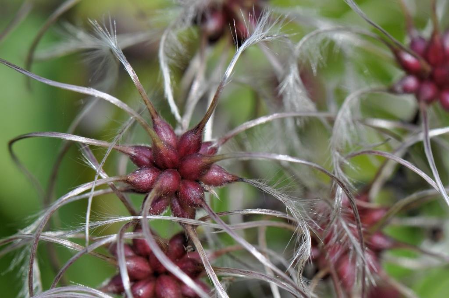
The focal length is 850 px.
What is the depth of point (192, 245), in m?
0.092
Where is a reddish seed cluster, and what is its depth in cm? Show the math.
Pixel: (176, 170)
Endpoints: (127, 152), (234, 181)
Apparent size = √((234 − 127)² + (181 − 152)²) = 111 px
Actual size ≈ 1.2 cm
Distance from the camera = focal length × actual size / apparent size = 850 × 1.2 / 111 = 9.2 cm
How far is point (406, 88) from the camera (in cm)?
11.3
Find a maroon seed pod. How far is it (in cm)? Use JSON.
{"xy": [218, 176], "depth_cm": 9.1}
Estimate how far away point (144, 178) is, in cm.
9.0
